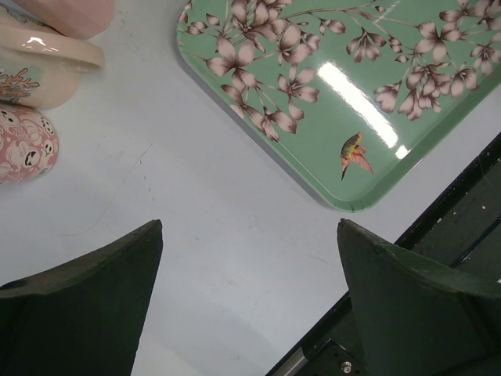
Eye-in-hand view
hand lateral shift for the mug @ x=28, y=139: Left: 23 centimeters
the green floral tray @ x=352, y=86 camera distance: 35 centimeters
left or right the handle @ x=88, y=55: Left
